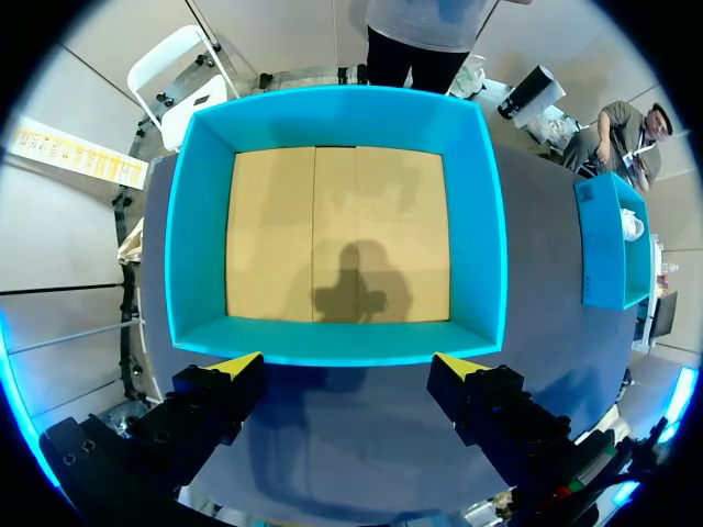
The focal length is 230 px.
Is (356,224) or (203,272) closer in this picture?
(203,272)

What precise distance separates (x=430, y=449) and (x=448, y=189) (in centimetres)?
49.3

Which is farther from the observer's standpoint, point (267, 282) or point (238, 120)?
point (267, 282)

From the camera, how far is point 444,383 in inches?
3.39

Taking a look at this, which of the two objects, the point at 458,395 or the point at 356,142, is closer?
the point at 458,395

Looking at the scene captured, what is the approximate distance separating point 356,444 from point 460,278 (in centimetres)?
34.8

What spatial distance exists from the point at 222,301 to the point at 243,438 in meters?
0.29

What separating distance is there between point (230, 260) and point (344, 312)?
0.651 ft

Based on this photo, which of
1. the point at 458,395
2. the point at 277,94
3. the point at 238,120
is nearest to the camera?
the point at 458,395

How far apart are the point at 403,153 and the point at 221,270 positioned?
346 millimetres

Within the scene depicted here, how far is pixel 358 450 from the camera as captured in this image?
1.125 ft

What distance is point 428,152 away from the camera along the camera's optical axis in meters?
0.34

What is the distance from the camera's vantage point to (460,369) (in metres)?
0.08

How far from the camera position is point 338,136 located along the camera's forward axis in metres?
0.31

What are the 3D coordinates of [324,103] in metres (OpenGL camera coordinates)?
(-0.030, 0.200, -0.229)

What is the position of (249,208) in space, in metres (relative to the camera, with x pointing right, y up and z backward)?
(-0.158, 0.096, -0.337)

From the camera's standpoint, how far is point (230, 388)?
0.220ft

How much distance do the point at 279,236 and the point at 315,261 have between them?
6.8cm

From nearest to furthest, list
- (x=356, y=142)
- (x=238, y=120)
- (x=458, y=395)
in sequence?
(x=458, y=395)
(x=238, y=120)
(x=356, y=142)

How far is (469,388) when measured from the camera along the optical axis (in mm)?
65

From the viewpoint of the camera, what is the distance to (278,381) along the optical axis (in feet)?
1.12

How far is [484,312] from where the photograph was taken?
237mm

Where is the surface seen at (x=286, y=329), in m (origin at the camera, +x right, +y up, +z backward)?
(-0.083, -0.080, -0.289)
